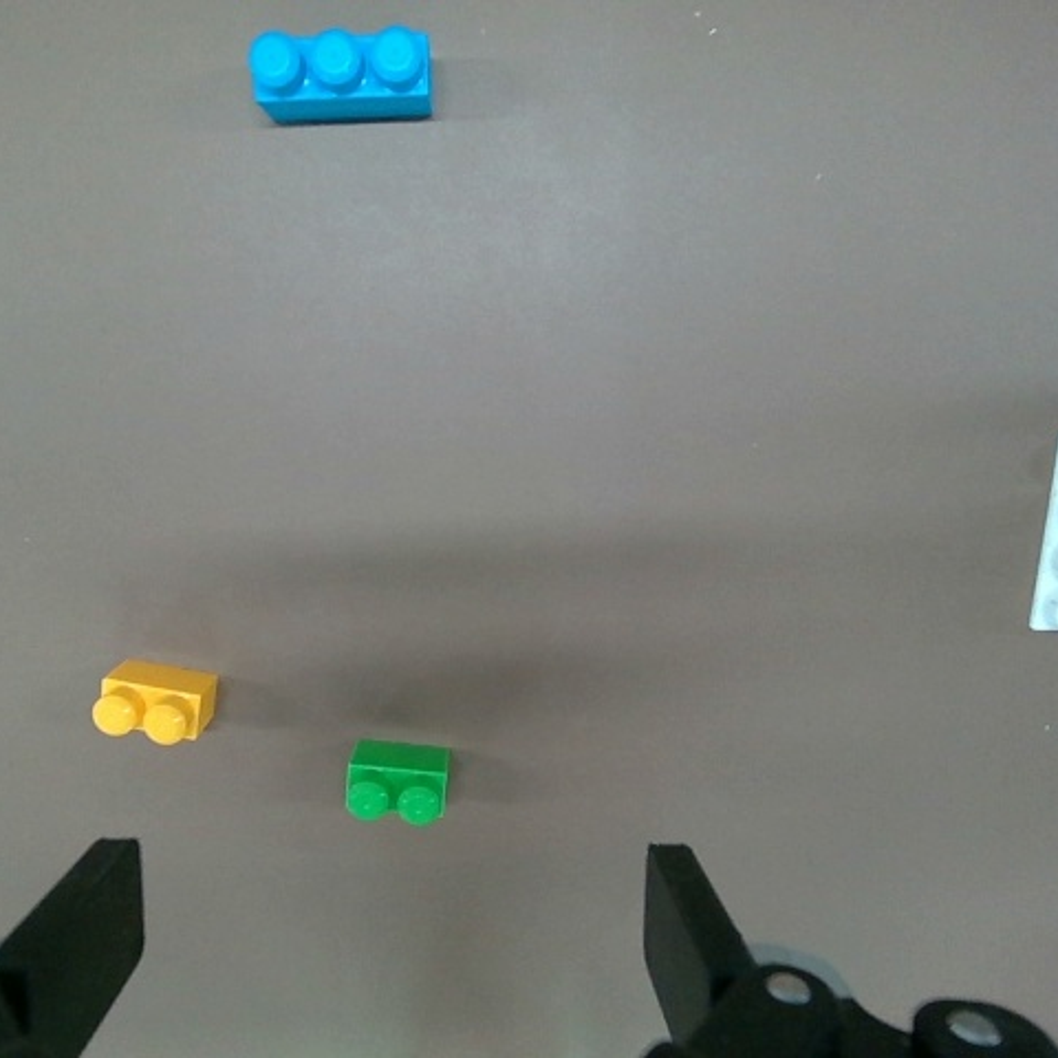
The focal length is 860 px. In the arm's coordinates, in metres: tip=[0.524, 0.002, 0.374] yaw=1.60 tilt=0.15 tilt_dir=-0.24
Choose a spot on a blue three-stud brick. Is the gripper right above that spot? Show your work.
Blue three-stud brick: pixel (336, 76)
Going straight down, the gripper lands at: (460, 495)
Gap right in the image ≈ -0.060 m
Gap up in the image ≈ 0.232 m
Image right, in the arm's axes = (cos(yaw), sin(yaw)) = (cos(1.60), sin(1.60)) = (-0.029, 1.000)
Image up, in the arm's axes = (-sin(yaw), cos(yaw)) = (-1.000, -0.029)
Move = gap right × image right + gap up × image up = -0.060 × (-0.029, 1.000) + 0.232 × (-1.000, -0.029) = (-0.230, -0.067) m
Target = tip + move = (0.524, 0.002) + (-0.230, -0.067) = (0.294, -0.065) m
Distance to move = √((-0.230)² + (-0.067)²) = 0.240 m
Lined up (within 0.02 m)? 0.240 ≥ 0.02, so no
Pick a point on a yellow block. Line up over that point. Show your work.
Yellow block: pixel (159, 699)
Going straight down, the gripper lands at: (460, 495)
Gap right in the image ≈ -0.185 m
Gap up in the image ≈ -0.116 m
Image right, in the arm's axes = (cos(yaw), sin(yaw)) = (cos(1.60), sin(1.60)) = (-0.029, 1.000)
Image up, in the arm's axes = (-sin(yaw), cos(yaw)) = (-1.000, -0.029)
Move = gap right × image right + gap up × image up = -0.185 × (-0.029, 1.000) + (-0.116) × (-1.000, -0.029) = (0.121, -0.182) m
Target = tip + move = (0.524, 0.002) + (0.121, -0.182) = (0.645, -0.180) m
Distance to move = √(0.121² + (-0.182)²) = 0.219 m
Already lined up (within 0.02 m)? 0.219 ≥ 0.02, so no
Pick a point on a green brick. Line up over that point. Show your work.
Green brick: pixel (393, 776)
Going straight down, the gripper lands at: (460, 495)
Gap right in the image ≈ -0.043 m
Gap up in the image ≈ -0.170 m
Image right, in the arm's axes = (cos(yaw), sin(yaw)) = (cos(1.60), sin(1.60)) = (-0.029, 1.000)
Image up, in the arm's axes = (-sin(yaw), cos(yaw)) = (-1.000, -0.029)
Move = gap right × image right + gap up × image up = -0.043 × (-0.029, 1.000) + (-0.170) × (-1.000, -0.029) = (0.171, -0.038) m
Target = tip + move = (0.524, 0.002) + (0.171, -0.038) = (0.695, -0.036) m
Distance to move = √(0.171² + (-0.038)²) = 0.175 m
Already lined up (within 0.02 m)? 0.175 ≥ 0.02, so no
